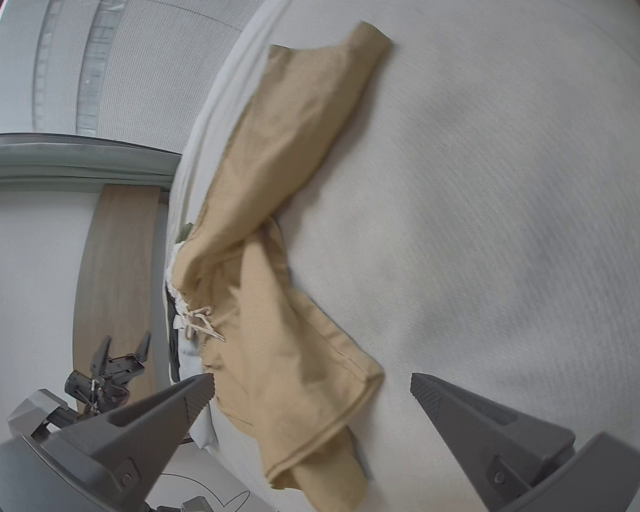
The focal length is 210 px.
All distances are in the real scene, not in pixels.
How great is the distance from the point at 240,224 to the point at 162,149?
1462 millimetres

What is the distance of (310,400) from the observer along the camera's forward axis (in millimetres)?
102

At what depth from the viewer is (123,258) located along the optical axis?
0.840 metres

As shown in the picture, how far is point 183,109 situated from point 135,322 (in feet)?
3.874

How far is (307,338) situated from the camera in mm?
133

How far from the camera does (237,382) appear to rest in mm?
240

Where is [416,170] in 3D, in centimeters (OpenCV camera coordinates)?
(5.0, -4.5, 10.1)

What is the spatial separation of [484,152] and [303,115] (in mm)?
112

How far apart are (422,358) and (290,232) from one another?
0.135 m

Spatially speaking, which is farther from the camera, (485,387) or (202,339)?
(202,339)

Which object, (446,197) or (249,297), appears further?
(249,297)

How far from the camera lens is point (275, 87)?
0.224 meters

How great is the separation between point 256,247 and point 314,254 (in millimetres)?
58

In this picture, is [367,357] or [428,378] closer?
[428,378]

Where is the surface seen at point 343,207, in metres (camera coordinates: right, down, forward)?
(0.016, -0.032, 0.137)

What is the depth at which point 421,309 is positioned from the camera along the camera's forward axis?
0.094m

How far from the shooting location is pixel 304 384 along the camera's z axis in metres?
0.109

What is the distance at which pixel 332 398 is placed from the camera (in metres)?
0.103

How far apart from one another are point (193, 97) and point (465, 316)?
1.461 metres

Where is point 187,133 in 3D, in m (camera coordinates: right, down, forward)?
(-0.804, -0.775, 1.063)

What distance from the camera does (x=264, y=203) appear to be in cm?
16.3

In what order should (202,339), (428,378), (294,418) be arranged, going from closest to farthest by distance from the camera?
(428,378), (294,418), (202,339)

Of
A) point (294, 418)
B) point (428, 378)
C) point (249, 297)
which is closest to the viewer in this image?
point (428, 378)
